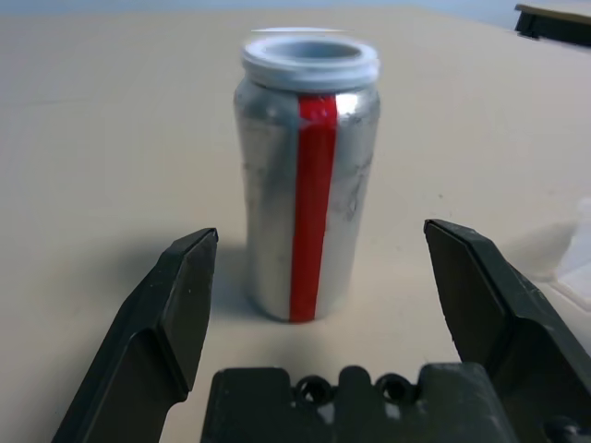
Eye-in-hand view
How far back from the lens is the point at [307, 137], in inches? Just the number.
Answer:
4.5
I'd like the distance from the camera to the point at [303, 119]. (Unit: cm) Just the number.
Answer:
11.2
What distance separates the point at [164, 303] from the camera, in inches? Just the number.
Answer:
3.3
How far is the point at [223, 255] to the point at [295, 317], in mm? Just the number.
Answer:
60
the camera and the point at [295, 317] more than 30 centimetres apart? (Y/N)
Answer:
N
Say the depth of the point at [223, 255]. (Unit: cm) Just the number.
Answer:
20.5
